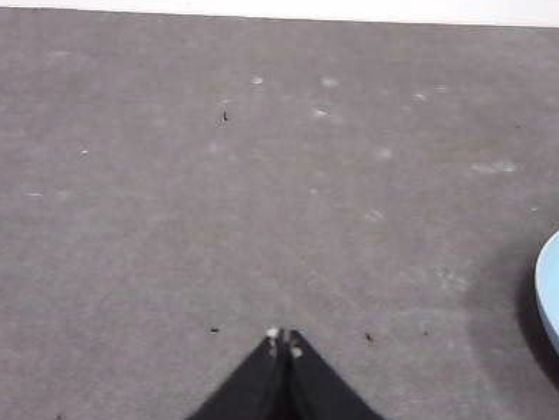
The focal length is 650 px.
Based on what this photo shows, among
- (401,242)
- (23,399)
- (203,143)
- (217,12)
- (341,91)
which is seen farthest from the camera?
(217,12)

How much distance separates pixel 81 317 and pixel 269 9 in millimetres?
512

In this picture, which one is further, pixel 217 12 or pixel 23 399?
pixel 217 12

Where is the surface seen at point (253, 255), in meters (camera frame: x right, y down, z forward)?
(-0.014, 0.025, 0.353)

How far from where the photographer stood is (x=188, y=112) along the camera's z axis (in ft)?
1.658

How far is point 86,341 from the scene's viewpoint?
29.1 cm

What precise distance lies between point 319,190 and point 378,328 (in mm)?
130

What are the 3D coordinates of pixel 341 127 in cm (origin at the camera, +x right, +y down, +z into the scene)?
(4.8, -6.4, 50.2)

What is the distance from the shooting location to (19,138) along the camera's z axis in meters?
0.452

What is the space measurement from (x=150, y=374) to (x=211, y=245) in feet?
0.322

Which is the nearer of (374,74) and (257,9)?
(374,74)

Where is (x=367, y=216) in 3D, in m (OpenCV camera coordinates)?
(0.053, 0.004, 0.394)

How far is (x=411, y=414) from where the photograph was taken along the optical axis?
10.51 inches

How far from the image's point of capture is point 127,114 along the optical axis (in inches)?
19.51

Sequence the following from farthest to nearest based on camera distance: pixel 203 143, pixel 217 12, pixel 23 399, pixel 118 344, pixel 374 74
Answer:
pixel 217 12, pixel 374 74, pixel 203 143, pixel 118 344, pixel 23 399

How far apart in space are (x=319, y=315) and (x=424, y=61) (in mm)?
398

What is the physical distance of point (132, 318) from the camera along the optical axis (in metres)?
0.305

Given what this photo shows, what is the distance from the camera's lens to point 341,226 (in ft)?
1.256

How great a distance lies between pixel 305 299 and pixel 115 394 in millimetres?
103

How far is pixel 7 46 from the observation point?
1.982ft

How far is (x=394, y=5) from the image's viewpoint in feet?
2.411

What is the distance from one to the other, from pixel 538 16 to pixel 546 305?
54.6 cm

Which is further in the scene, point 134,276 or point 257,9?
point 257,9
